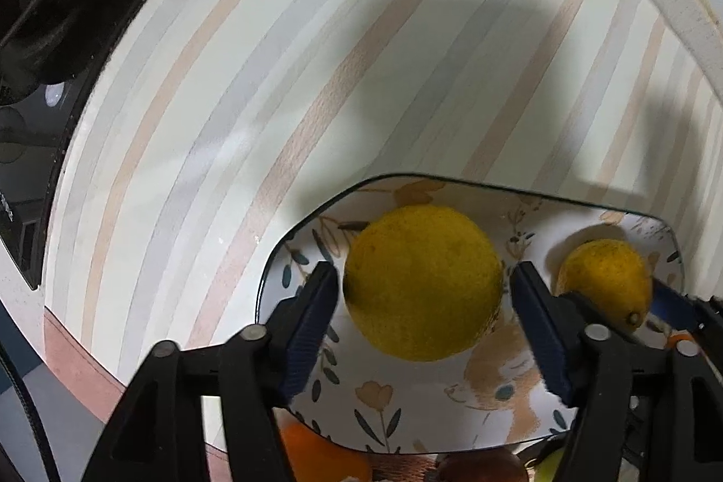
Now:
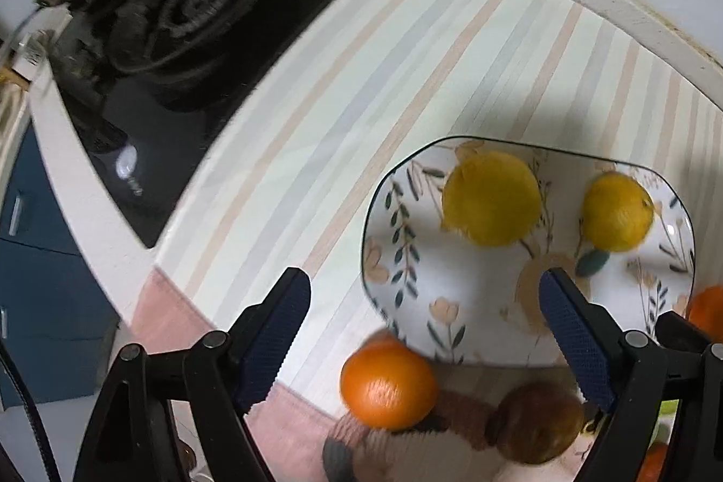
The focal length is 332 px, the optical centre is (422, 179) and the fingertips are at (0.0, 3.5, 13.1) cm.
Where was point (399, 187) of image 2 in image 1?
[301, 255]
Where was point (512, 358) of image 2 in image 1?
[457, 444]
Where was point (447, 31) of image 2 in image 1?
out of view
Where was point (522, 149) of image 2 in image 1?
[490, 193]
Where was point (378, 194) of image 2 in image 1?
[271, 266]
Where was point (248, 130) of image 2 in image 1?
[100, 128]
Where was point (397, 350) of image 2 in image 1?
[320, 446]
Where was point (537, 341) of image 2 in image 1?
[486, 418]
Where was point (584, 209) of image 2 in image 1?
[571, 286]
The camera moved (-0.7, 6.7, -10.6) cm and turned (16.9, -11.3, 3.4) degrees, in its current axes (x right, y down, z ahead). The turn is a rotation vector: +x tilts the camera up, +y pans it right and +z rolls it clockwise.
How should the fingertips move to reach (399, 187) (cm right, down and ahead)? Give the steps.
In image 1: (301, 255)
Lens distortion: small
Without the rotation = (301, 255) rotated by (-16.9, 11.3, -3.4) degrees = (369, 368)
Shift in y = 368 − 187 = 181 px
Pixels from centre = 368 − 179 = 189 px
Depth = (focal length × move down − pixels from centre × move ahead) / shift = (332 × 6.7 − 189 × (-10.6)) / 181 = (2224.4 − (-2003.4)) / 181 = 4227.8 / 181 = 23.4 cm
Right of the camera = (x − centre x) × depth / focal length = (399 − 422) × 23.4 / 332 = -1.6 cm
Down from the camera = (y − centre y) × depth / focal length = (187 − 179) × 23.4 / 332 = 0.6 cm
Offset = (right, down, depth) − fingertips = (-1.6, 0.6, 23.4) − (0.0, 3.5, 13.1) = (-1.6, -2.9, 10.3) cm
Is that point where the fingertips would close? no
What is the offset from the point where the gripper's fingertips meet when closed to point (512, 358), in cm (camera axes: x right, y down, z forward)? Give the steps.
In image 1: (457, 444)
Lens distortion: too large to triangulate
Depth ≈ 19.8 cm
Right of the camera ≈ 6.1 cm
Down from the camera ≈ 12.3 cm
Offset = (right, down, depth) − fingertips = (6.1, 12.3, 19.8) − (0.0, 3.5, 13.1) = (6.1, 8.8, 6.7) cm
Is that point where the fingertips would close? no
